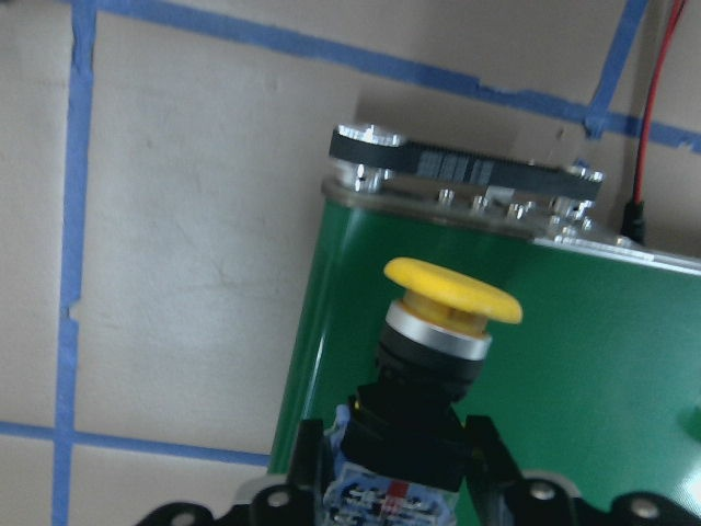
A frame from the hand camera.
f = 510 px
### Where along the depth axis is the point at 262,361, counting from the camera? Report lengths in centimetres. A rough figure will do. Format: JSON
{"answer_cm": 28}

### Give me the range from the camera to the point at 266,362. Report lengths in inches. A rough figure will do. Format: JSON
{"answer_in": 11}

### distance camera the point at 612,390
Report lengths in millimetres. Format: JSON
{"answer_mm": 222}

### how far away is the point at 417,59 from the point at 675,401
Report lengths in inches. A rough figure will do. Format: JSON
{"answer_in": 8}

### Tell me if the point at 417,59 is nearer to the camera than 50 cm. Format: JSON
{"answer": true}

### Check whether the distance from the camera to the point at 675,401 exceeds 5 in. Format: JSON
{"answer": true}

